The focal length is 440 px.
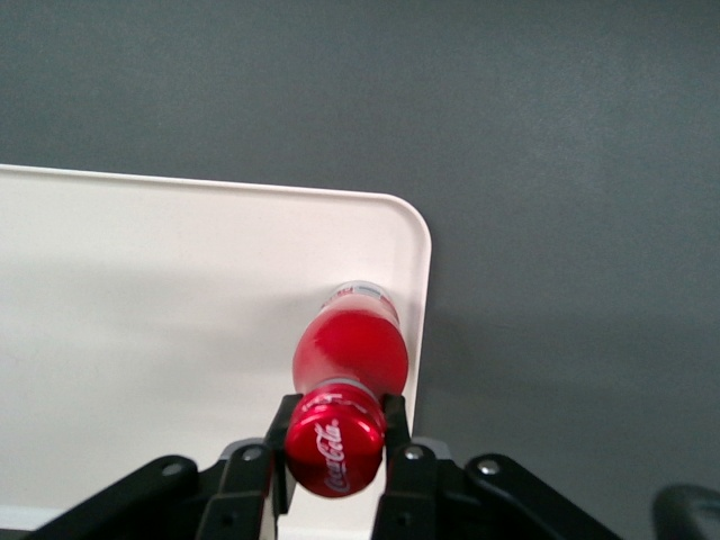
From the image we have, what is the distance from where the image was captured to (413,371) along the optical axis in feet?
1.025

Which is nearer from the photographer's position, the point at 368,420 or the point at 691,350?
the point at 368,420

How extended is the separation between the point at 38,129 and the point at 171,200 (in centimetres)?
9.7

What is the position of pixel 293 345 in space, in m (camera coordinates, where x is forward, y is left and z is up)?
(0.309, 0.051, -0.054)

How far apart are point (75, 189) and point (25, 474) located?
0.722 feet

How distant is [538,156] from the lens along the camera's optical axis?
0.288m

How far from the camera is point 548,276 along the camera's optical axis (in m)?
0.301

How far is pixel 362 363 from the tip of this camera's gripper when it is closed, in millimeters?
22

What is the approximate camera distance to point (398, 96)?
28.1 cm

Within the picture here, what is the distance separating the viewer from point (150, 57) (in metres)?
0.277

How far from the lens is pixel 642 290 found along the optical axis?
0.303 meters

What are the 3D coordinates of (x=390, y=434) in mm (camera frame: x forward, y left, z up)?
(121, -7, -46)

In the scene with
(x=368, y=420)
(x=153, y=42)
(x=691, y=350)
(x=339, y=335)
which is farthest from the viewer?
(x=691, y=350)

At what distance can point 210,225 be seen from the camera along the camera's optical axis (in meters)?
0.295

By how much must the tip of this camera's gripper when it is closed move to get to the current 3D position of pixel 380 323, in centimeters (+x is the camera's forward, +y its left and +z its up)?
(2.9, -1.6, 3.1)

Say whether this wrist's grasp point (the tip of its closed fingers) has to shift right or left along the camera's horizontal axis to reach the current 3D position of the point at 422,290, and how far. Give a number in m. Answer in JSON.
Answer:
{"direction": "right", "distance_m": 0.049}

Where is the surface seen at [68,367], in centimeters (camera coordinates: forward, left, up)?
(31.1, 21.5, -7.0)

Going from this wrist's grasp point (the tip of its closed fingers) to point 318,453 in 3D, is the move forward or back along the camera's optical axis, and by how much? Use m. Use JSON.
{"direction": "back", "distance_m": 0.037}

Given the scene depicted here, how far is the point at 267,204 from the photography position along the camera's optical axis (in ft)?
0.959

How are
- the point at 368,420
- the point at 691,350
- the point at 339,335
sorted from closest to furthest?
the point at 368,420, the point at 339,335, the point at 691,350

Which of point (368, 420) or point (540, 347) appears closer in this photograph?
point (368, 420)

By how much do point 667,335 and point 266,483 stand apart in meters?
0.317

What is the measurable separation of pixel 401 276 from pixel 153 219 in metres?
0.173

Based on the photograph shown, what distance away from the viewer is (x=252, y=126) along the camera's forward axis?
0.284 metres

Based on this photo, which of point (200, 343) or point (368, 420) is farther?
point (200, 343)

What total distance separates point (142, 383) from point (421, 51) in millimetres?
300

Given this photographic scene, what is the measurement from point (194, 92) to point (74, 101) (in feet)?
0.260
